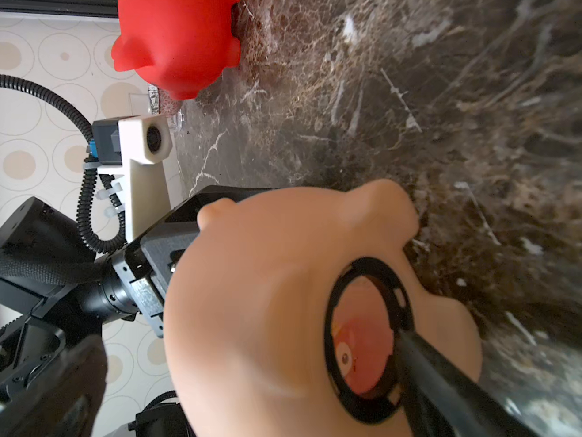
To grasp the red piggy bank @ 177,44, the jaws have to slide left.
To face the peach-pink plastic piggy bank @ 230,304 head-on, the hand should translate 0.7 centimeters to the left and 1.9 centimeters up.
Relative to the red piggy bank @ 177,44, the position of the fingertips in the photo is lower.
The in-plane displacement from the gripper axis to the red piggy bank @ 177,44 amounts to 6.4 centimeters to the left and 7.2 centimeters up.
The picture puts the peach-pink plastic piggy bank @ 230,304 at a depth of 8.7 centimeters.
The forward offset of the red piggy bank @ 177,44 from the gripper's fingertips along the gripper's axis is 20.7 centimeters.
